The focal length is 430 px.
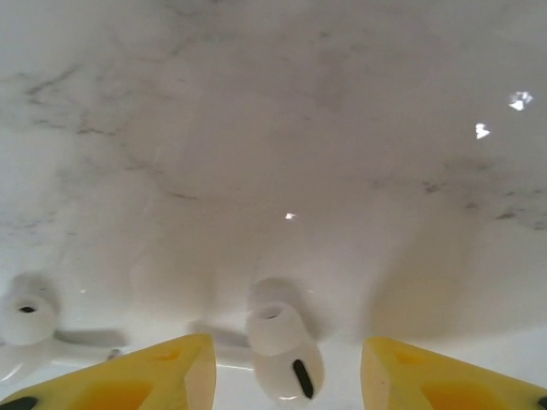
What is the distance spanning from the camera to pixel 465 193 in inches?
3.02

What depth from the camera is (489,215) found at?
3.08 inches

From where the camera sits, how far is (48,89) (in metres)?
0.078

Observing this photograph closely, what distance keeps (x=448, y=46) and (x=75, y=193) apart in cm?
7.7

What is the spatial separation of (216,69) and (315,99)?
0.018 metres

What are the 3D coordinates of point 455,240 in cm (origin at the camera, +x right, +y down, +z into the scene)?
(3.6, 0.7, 8.2)

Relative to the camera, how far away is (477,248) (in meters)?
0.082

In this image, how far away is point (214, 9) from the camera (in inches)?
2.62

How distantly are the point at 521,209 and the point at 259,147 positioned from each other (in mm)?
50

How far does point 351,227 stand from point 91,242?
2.28 inches

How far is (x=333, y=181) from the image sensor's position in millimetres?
80

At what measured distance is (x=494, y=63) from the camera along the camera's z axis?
6.4 centimetres

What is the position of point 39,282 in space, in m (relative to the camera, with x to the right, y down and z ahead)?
(-0.058, 0.019, 0.106)

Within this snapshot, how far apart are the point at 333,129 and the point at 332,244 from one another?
0.99 inches

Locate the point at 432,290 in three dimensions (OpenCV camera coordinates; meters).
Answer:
(0.034, 0.018, 0.089)

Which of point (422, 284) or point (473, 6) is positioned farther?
point (422, 284)

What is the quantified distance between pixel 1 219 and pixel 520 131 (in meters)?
0.108

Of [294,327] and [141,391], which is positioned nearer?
[141,391]

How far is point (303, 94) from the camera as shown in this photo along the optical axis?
7.2 centimetres

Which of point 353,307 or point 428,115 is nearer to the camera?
point 428,115

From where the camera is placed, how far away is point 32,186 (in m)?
0.091
